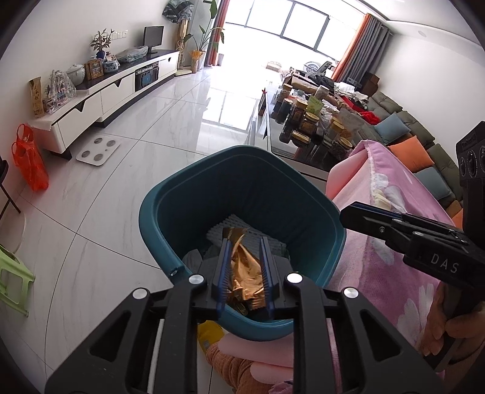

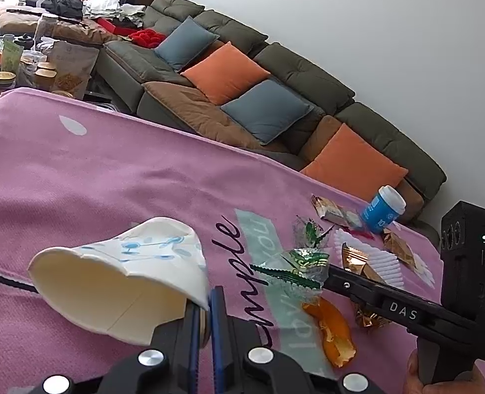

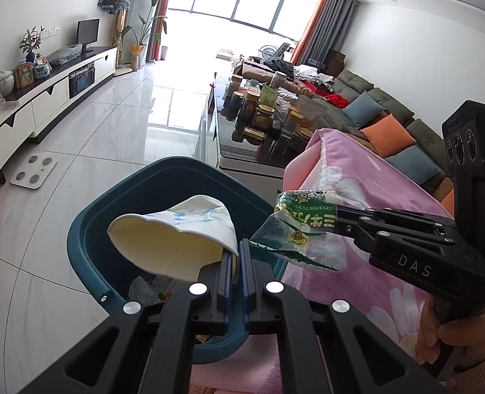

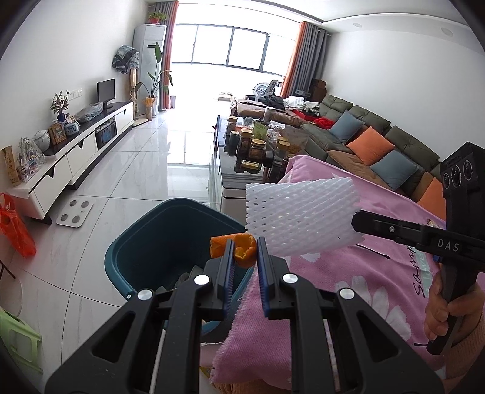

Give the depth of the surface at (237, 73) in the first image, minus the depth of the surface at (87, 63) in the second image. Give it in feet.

6.7 feet

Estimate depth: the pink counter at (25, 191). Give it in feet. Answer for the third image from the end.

About 0.6 feet

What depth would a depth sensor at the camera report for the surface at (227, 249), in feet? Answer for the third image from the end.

About 0.9 feet

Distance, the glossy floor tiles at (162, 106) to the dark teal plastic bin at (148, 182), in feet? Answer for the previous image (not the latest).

About 6.1 feet

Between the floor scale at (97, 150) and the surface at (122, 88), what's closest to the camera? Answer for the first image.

The floor scale at (97, 150)

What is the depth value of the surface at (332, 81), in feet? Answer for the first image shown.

About 7.6 feet

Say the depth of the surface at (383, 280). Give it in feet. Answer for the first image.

About 0.4 feet

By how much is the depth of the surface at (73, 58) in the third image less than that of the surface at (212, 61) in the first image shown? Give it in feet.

5.3 feet

